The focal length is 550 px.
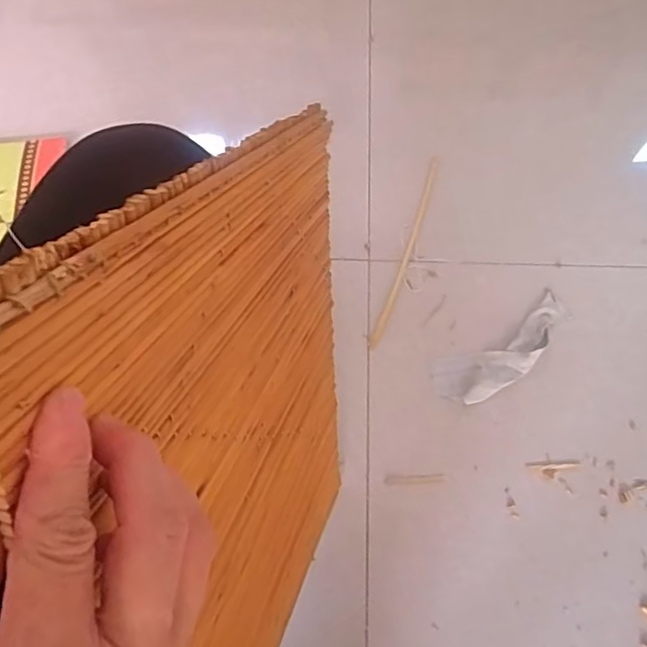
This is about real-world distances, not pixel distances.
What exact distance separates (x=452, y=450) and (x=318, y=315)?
0.28 meters

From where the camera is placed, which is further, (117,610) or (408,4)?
(408,4)

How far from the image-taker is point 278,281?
392mm

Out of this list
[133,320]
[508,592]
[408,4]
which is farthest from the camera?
[408,4]

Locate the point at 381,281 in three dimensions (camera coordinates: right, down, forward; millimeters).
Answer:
(80, -58, 762)

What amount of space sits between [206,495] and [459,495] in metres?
0.43

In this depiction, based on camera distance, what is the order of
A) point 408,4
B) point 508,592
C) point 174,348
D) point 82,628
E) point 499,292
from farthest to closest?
1. point 408,4
2. point 499,292
3. point 508,592
4. point 174,348
5. point 82,628

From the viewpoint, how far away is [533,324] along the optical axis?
72.1cm

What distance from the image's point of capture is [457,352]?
714 millimetres

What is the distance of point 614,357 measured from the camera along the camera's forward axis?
709 mm

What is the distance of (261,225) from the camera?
1.118 feet

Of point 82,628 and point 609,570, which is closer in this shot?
point 82,628

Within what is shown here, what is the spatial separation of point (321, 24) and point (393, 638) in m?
1.94

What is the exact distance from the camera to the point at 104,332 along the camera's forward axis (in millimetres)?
188

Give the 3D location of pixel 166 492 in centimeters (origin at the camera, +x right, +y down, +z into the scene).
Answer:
(-4.8, 5.2, 16.8)

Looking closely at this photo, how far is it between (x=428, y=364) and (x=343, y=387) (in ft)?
0.38

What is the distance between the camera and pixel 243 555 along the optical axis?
379 mm

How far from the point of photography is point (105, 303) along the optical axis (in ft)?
0.61

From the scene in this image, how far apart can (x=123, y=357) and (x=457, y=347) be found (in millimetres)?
571

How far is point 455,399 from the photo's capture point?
688 millimetres

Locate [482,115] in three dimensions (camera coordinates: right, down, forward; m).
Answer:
(0.264, -0.347, 0.918)

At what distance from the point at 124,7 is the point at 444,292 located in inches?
74.26

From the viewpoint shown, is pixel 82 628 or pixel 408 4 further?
pixel 408 4
